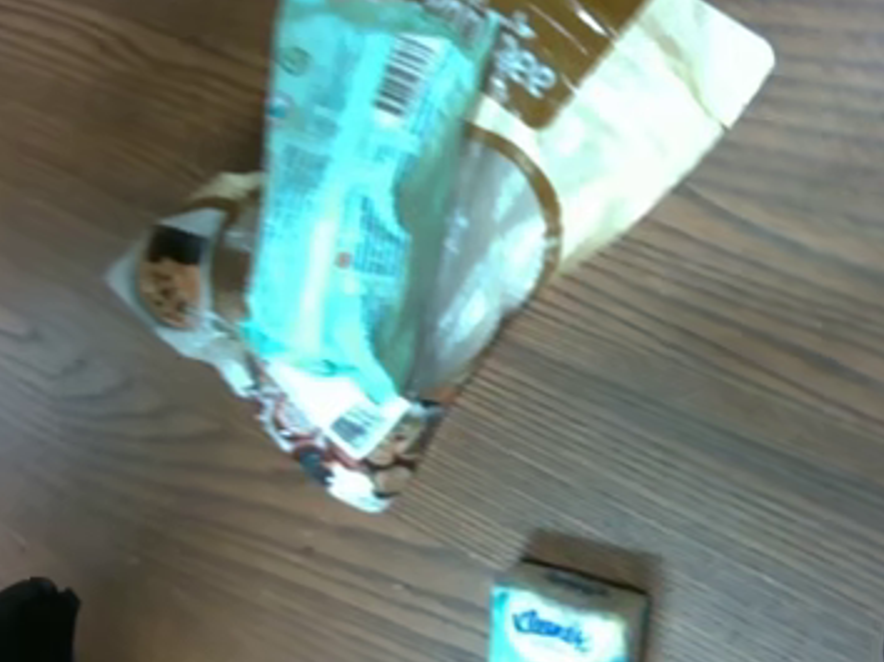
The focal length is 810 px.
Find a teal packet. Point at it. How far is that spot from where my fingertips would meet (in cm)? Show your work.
Where the fingertips would meet: pixel (501, 626), depth ≈ 9.5 cm
Teal packet: pixel (378, 68), depth ≈ 24.9 cm
Forward = object depth − fingertip depth = 24.9 − 9.5 = 15.4 cm
Right of the fingertips ≈ -3.8 cm
Down from the fingertips ≈ -11.5 cm
Straight-line distance = √(forward² + right² + down²) = √(15.4² + (-3.8)² + (-11.5)²) = 19.6 cm
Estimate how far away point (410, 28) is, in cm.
24.9
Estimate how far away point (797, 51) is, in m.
0.25
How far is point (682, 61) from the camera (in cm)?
25.6
